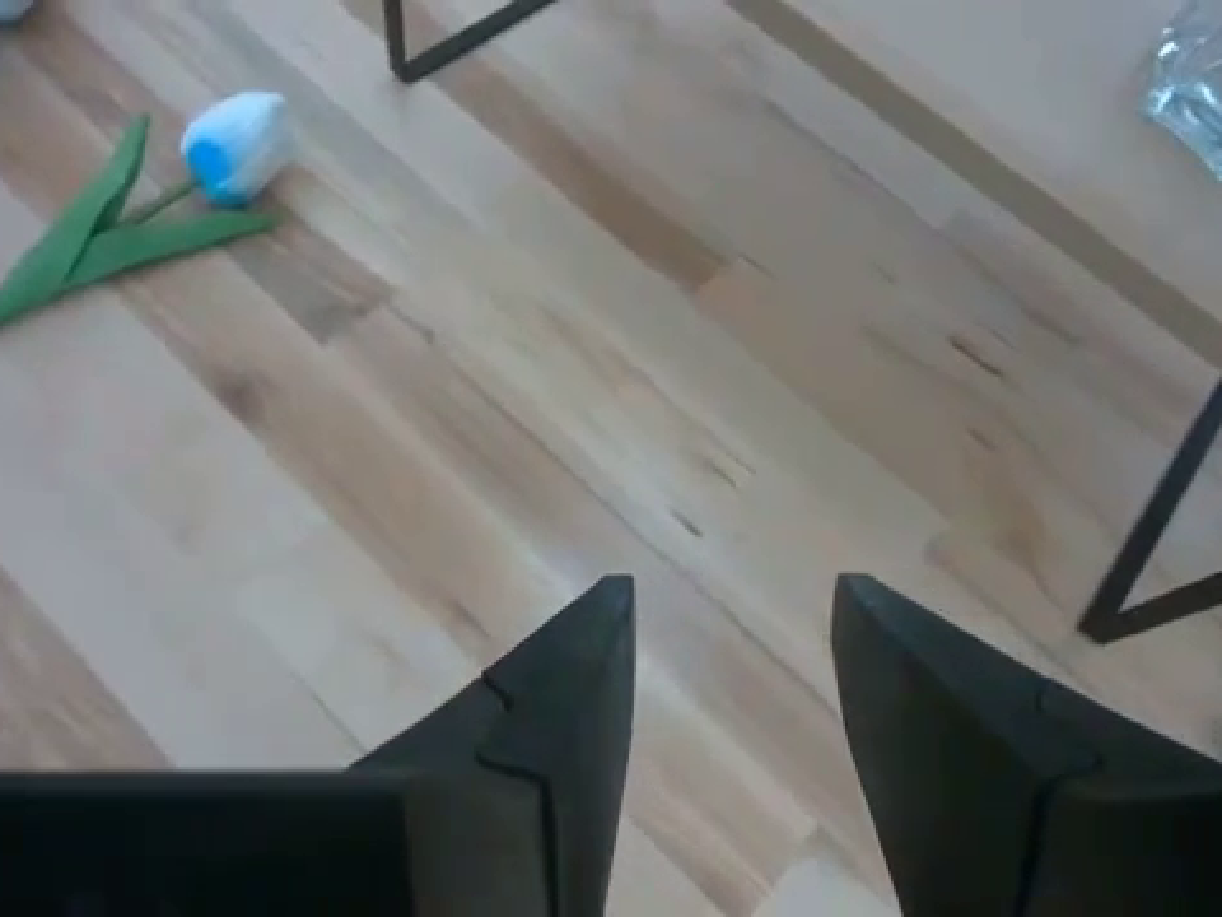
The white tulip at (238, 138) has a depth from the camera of 33 centimeters.
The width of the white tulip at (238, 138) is 4 centimeters.
